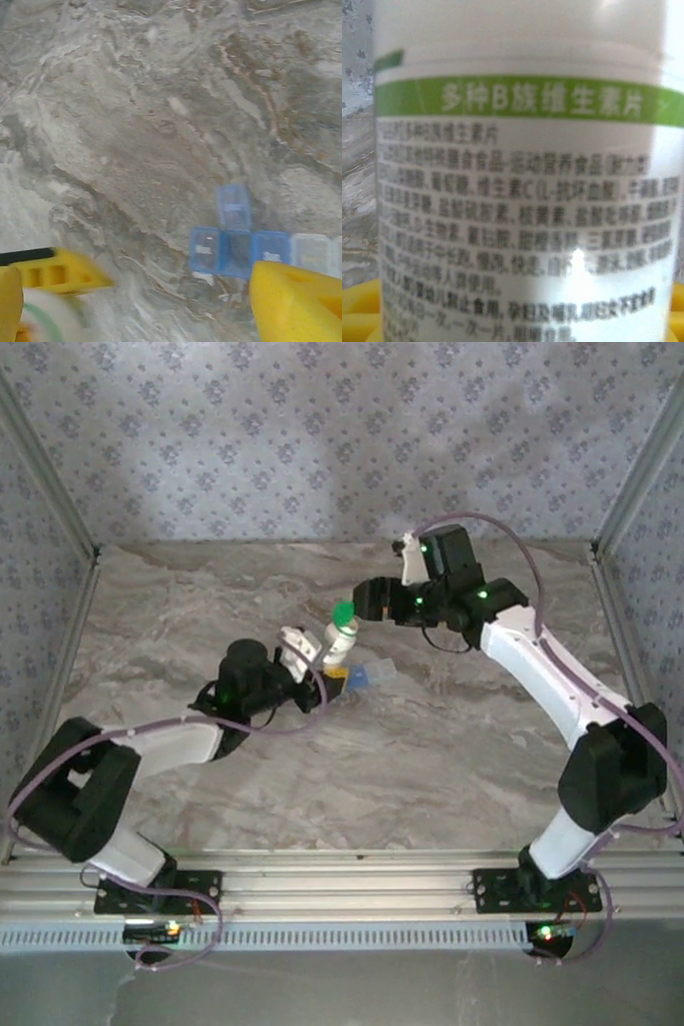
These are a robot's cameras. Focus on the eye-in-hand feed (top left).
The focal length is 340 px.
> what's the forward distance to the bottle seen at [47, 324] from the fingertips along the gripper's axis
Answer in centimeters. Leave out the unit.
2.5
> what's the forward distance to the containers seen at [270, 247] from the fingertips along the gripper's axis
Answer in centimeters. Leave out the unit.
14.3
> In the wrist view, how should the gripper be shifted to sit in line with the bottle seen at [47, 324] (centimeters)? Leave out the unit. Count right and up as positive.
[-3.5, -5.1]
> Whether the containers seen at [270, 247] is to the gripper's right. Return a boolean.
true
